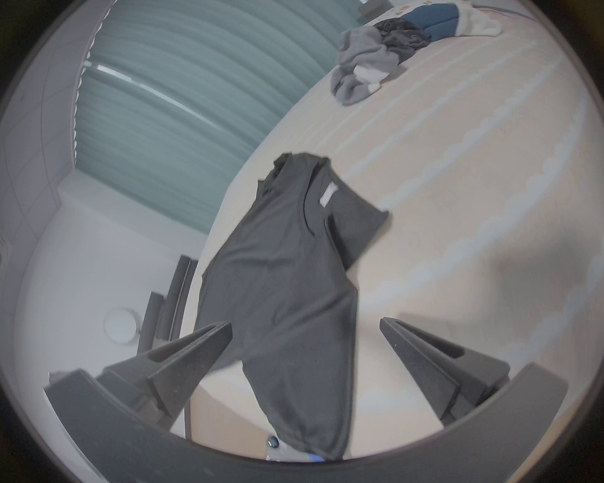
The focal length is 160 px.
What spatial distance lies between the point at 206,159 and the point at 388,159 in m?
1.95

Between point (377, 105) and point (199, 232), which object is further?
point (199, 232)

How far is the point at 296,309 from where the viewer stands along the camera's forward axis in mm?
170

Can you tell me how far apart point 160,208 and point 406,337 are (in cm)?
289.3

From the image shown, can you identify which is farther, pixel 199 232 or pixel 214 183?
pixel 199 232

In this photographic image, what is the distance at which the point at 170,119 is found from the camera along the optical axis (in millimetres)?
1087

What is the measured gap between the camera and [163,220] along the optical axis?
205.3cm

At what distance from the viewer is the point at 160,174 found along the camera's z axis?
5.067 ft

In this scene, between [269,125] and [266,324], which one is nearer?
[266,324]

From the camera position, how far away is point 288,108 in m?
1.18

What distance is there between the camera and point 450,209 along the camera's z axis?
0.10 metres

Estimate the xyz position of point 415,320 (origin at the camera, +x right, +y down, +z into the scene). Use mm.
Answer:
(78, 54, 91)

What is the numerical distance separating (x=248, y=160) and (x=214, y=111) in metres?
0.68

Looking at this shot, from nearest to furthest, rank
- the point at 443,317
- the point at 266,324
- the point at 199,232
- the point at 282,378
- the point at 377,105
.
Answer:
the point at 443,317, the point at 282,378, the point at 266,324, the point at 377,105, the point at 199,232

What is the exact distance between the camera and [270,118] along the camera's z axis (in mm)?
1246

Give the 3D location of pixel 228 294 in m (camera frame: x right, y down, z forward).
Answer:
(-0.158, 0.114, 0.324)

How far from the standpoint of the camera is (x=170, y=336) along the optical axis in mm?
1507

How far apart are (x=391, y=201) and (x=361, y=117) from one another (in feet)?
0.69

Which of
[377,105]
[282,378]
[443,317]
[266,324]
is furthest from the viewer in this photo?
[377,105]

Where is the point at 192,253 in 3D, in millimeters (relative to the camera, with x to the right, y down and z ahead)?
(-1691, 191, 2246)

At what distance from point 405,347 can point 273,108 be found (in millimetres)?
1676

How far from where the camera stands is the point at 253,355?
0.18m

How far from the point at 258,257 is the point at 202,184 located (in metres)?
2.03
